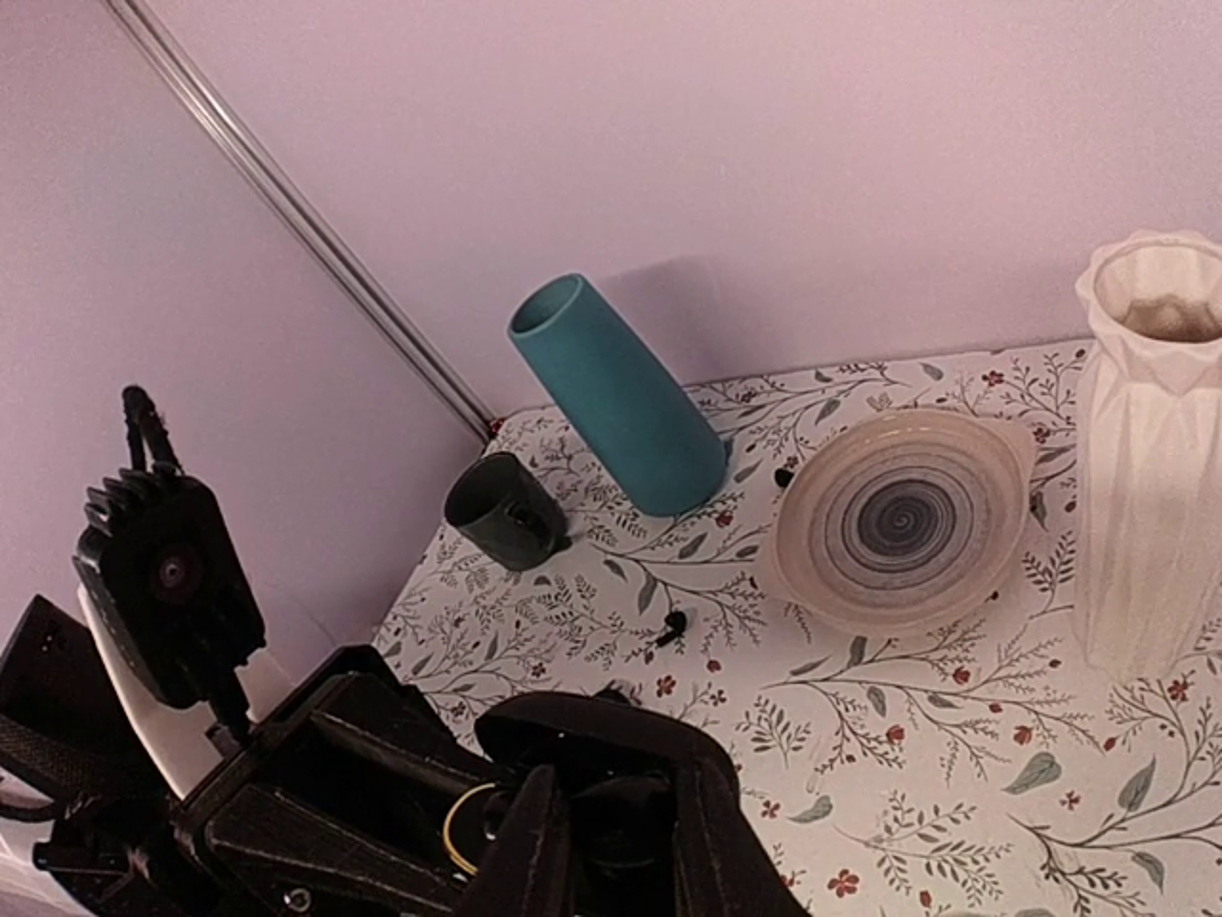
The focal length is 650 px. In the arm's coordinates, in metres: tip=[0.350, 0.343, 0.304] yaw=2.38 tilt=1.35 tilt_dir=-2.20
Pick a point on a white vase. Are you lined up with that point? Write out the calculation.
White vase: pixel (1148, 287)
Where the gripper would land if lowered straight down: below the picture
Gap right in the picture ≈ 0.184 m
Gap up in the picture ≈ 0.136 m
Picture right, in the arm's axes = (cos(yaw), sin(yaw)) = (cos(2.38), sin(2.38)) = (-0.724, 0.690)
Picture up, in the arm's axes = (-sin(yaw), cos(yaw)) = (-0.690, -0.724)
Move = gap right · picture right + gap up · picture up = 0.184 · (-0.724, 0.690) + 0.136 · (-0.690, -0.724) = (-0.227, 0.028) m
Goal = tip + move = (0.350, 0.343) + (-0.227, 0.028) = (0.123, 0.371) m
Distance to move = √((-0.227)² + 0.028²) = 0.229 m
Lined up (within 0.02 m)? 0.229 ≥ 0.02, so no
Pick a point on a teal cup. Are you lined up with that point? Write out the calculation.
Teal cup: pixel (625, 405)
Where the gripper would land if lowered straight down: below the picture
Gap right in the picture ≈ -0.091 m
Gap up in the picture ≈ 0.364 m
Picture right, in the arm's axes = (cos(yaw), sin(yaw)) = (cos(2.38), sin(2.38)) = (-0.724, 0.690)
Picture up, in the arm's axes = (-sin(yaw), cos(yaw)) = (-0.690, -0.724)
Move = gap right · picture right + gap up · picture up = -0.091 · (-0.724, 0.690) + 0.364 · (-0.690, -0.724) = (-0.185, -0.326) m
Goal = tip + move = (0.350, 0.343) + (-0.185, -0.326) = (0.165, 0.017) m
Distance to move = √((-0.185)² + (-0.326)²) = 0.375 m
Lined up (within 0.02 m)? 0.375 ≥ 0.02, so no
